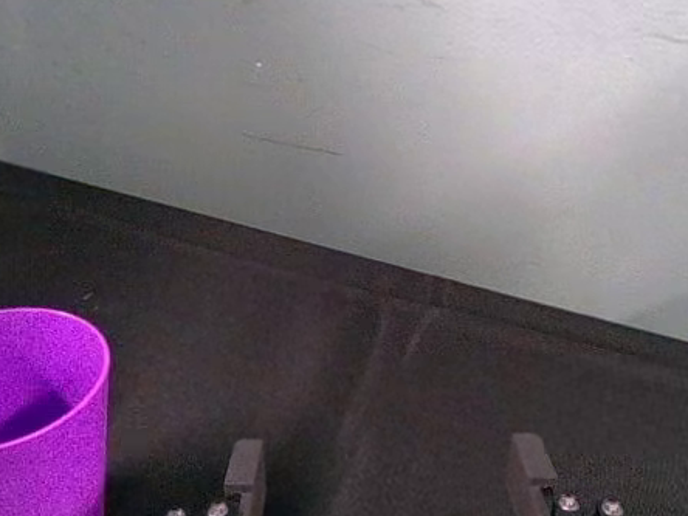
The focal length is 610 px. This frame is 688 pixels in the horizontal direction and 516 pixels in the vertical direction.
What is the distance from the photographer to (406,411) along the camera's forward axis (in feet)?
1.049

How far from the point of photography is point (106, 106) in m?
0.815

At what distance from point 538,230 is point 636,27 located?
0.237 metres

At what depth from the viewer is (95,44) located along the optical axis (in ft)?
2.545

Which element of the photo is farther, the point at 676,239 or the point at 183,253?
the point at 676,239

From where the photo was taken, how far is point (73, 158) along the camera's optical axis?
2.894 feet

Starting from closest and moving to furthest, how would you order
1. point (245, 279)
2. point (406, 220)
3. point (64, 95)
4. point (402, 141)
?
1. point (245, 279)
2. point (402, 141)
3. point (406, 220)
4. point (64, 95)

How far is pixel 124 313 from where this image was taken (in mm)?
360

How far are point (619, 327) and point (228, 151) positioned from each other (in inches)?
21.59

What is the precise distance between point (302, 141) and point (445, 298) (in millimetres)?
405

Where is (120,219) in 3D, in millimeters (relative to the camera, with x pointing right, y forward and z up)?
(-161, 438, 28)

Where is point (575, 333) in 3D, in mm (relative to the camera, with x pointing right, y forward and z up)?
(141, 373, -46)

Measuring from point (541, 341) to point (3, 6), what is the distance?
2.670ft

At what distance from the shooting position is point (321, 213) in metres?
0.785

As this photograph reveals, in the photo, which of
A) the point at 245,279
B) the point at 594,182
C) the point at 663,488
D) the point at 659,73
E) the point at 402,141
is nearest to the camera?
the point at 663,488

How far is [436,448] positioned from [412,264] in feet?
1.587

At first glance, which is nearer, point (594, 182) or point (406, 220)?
point (594, 182)

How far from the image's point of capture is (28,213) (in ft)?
1.432

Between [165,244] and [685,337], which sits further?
[685,337]

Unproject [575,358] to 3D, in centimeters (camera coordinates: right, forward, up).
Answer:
(13.5, 35.7, -5.9)

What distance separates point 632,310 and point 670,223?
0.385ft

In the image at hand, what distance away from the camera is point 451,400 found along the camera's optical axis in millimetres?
328

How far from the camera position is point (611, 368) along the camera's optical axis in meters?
0.354
